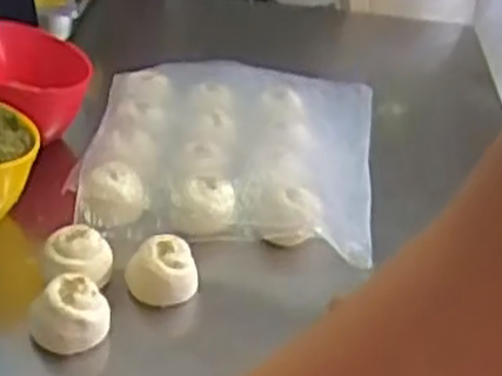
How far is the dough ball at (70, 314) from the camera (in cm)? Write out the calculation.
Endpoints: (69, 273), (69, 356)
Actual size ~ 7.4 cm
Size in the image = 356 - 273 = 83 px
Focal length ~ 900 px
Distance from the camera = focal length * actual size / size in the image = 900 * 7.4 / 83 = 80.2 cm
